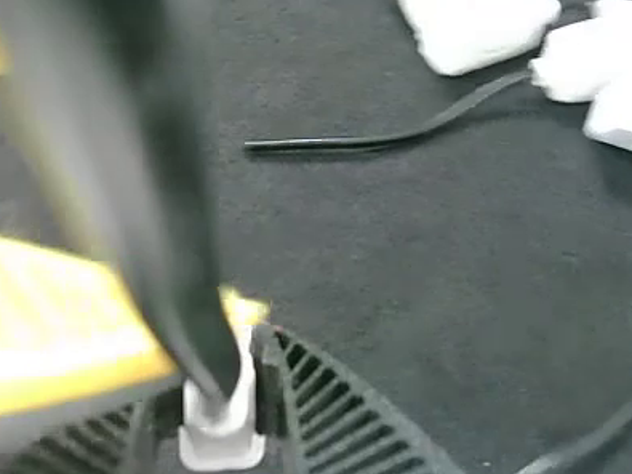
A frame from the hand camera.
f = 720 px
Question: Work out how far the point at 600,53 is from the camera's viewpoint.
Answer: It's 32.3cm away.

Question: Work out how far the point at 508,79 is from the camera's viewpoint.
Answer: It's 33.8cm away.

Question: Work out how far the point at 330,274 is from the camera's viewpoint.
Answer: It's 29.1cm away.

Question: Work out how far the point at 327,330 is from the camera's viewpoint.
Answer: It's 28.0cm away.

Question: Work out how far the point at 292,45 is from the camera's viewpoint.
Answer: It's 34.4cm away.

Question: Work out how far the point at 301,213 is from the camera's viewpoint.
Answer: It's 30.3cm away.

